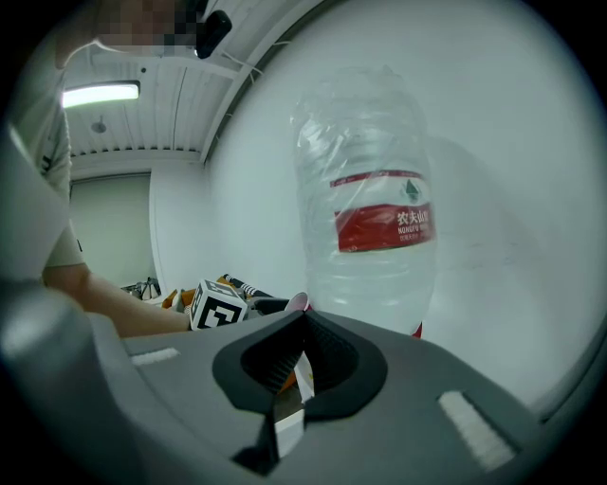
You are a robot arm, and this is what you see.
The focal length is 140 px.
<question>what is distance of the spot at (x=315, y=298) to the camera
Answer in a sentence.</question>
<answer>The estimated depth of the spot at (x=315, y=298) from the camera is 24.7 cm.</answer>
<question>Tell me if the spot at (x=209, y=308) is nearer to the camera than 10 cm.</question>
<answer>No.</answer>
<question>So how far away from us is the spot at (x=210, y=134) in this picture? Answer in a sentence.</question>
<answer>The spot at (x=210, y=134) has a depth from the camera of 154.8 cm.</answer>
